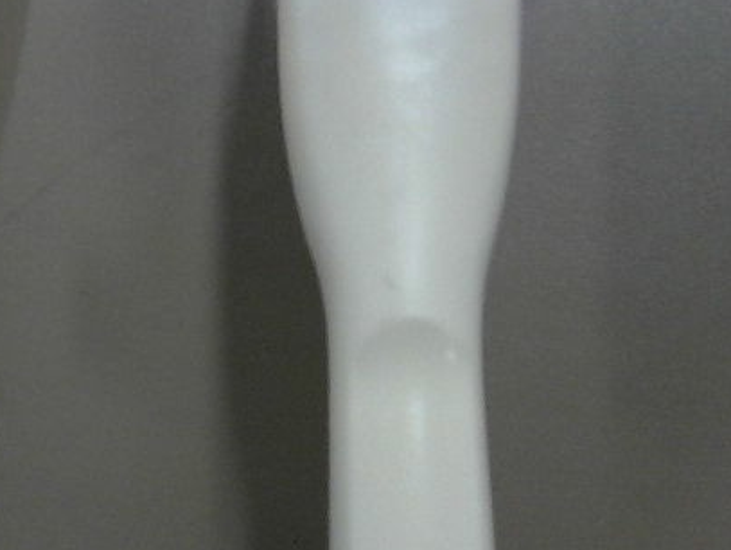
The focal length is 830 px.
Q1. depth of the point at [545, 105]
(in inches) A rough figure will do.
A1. 10 inches

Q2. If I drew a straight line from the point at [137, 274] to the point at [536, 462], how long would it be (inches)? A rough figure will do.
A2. 5 inches

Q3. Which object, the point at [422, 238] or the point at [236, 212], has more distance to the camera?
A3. the point at [236, 212]

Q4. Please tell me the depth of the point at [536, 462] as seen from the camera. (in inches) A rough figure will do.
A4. 10 inches

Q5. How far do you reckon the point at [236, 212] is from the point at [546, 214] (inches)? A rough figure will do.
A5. 4 inches

